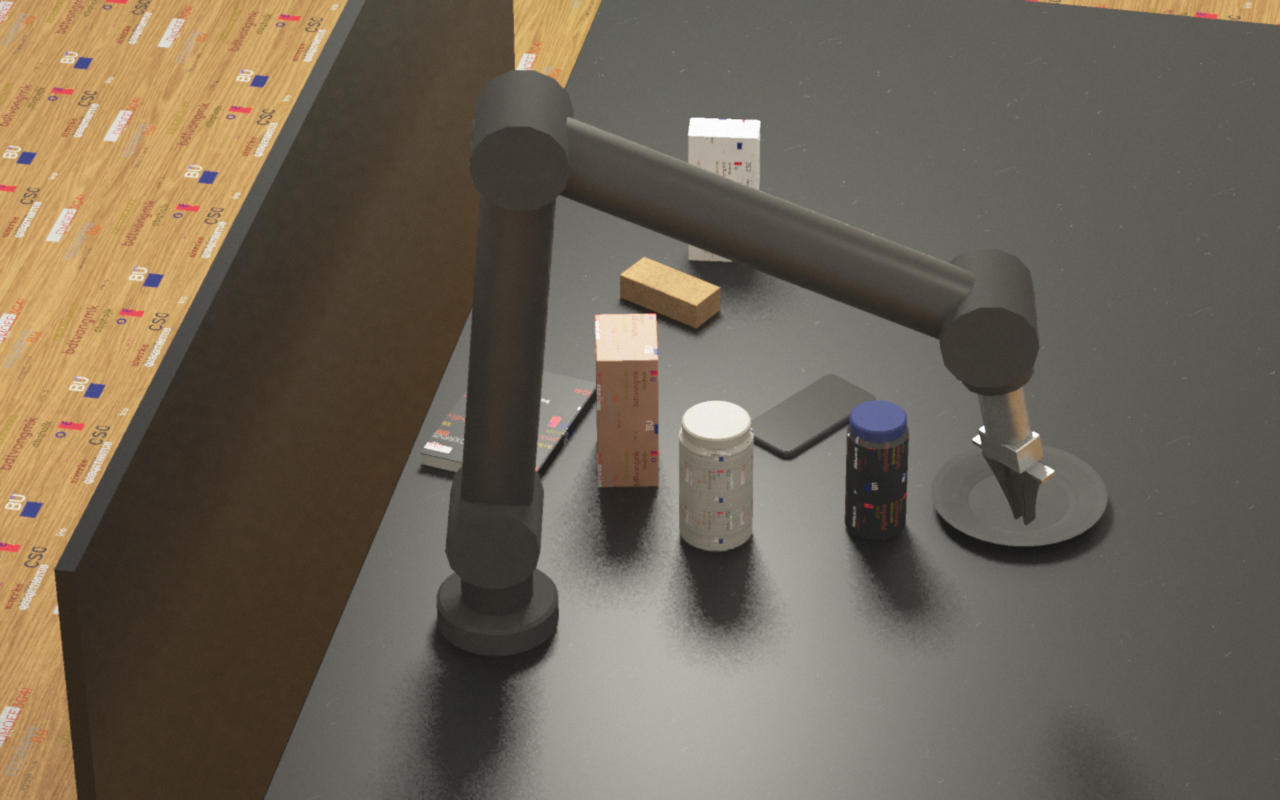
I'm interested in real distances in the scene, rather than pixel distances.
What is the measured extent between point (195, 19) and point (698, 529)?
2579mm

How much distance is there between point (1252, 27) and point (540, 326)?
156.3 cm

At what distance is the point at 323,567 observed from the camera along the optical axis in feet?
17.167

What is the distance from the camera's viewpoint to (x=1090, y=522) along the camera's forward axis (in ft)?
15.794

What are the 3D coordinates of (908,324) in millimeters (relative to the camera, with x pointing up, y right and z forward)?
(74, 264, 4424)

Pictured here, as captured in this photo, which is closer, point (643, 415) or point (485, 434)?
point (485, 434)

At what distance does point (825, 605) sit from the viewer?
472.2 cm

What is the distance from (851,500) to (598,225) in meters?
0.678

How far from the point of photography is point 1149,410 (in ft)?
16.435

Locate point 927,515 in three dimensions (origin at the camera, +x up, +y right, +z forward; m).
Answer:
(-0.125, 0.310, 4.851)

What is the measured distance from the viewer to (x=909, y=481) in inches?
193.00

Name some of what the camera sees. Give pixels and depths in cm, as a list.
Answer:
- box (627, 400): 483.1 cm

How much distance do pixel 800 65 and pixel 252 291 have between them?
1091mm

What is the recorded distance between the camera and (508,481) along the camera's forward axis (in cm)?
455.6

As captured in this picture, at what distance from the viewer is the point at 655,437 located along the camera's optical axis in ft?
15.943

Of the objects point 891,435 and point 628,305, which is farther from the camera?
point 628,305

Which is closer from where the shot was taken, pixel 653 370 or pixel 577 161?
pixel 577 161

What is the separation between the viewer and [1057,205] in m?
5.357
